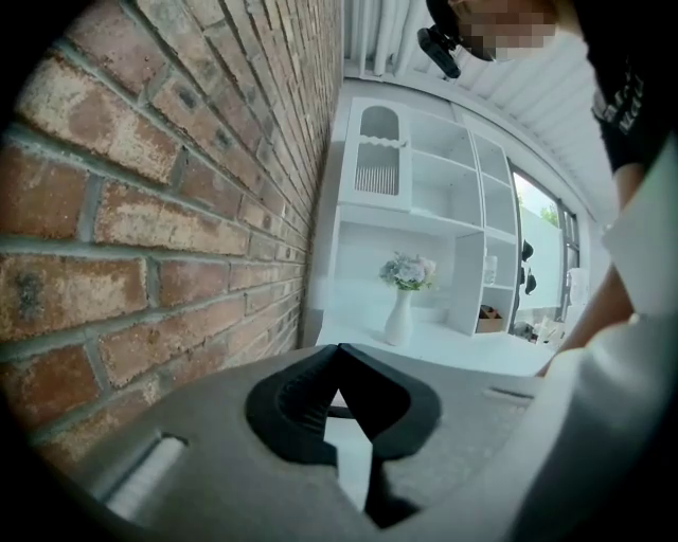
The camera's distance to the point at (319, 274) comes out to 918 millimetres.
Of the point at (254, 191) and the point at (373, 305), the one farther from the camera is the point at (373, 305).
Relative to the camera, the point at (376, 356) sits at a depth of 86 millimetres.
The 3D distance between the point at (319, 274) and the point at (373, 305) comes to 357 millimetres.
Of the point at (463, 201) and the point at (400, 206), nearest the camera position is the point at (400, 206).
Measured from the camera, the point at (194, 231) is 147 millimetres away.
